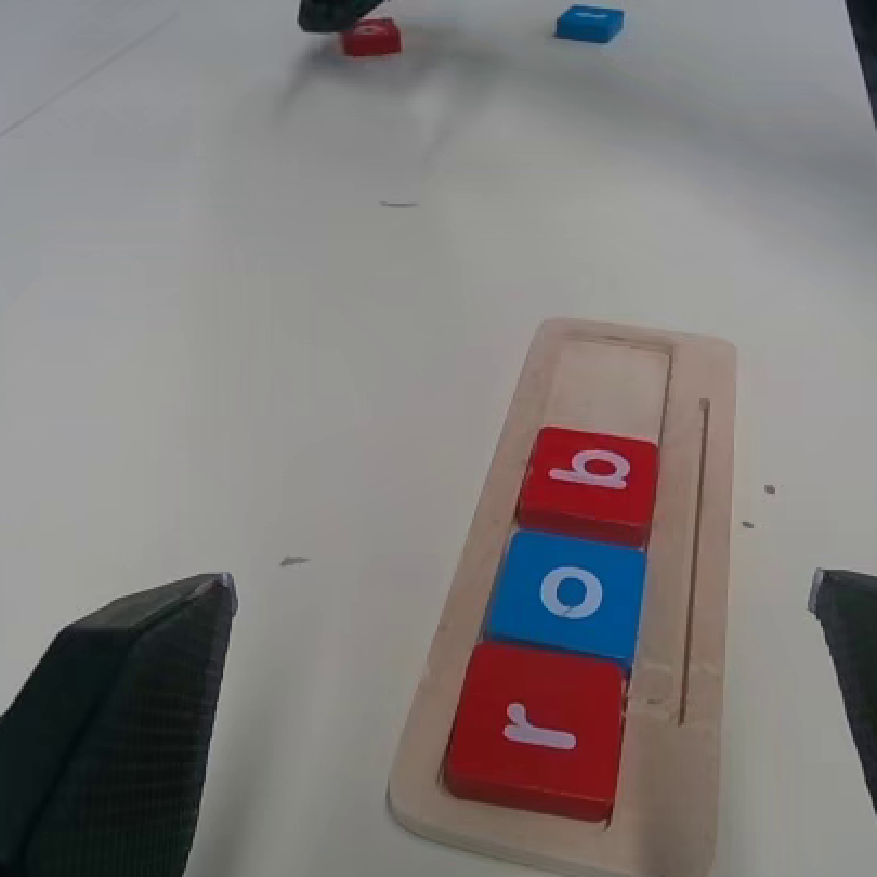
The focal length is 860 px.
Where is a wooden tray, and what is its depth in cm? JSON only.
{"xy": [622, 380], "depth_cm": 25.5}
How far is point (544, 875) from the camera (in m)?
0.159
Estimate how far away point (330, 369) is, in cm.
27.0
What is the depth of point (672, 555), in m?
0.205
